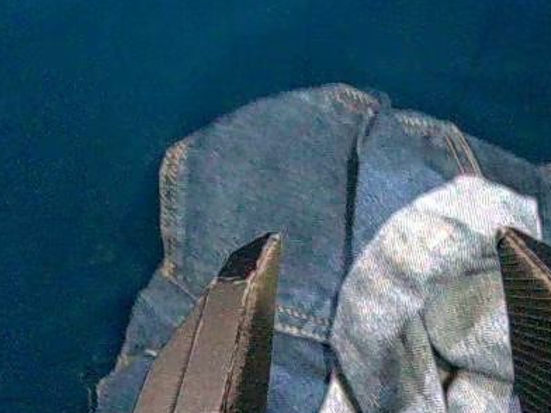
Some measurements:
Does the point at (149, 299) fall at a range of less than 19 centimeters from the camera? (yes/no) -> no
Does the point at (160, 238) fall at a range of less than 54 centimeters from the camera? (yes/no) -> yes
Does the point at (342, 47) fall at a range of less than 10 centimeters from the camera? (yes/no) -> no
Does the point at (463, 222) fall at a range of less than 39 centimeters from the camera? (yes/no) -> yes
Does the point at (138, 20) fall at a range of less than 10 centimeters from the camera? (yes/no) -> no
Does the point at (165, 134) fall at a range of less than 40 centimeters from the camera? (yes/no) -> yes
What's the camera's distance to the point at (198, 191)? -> 25.3 centimeters
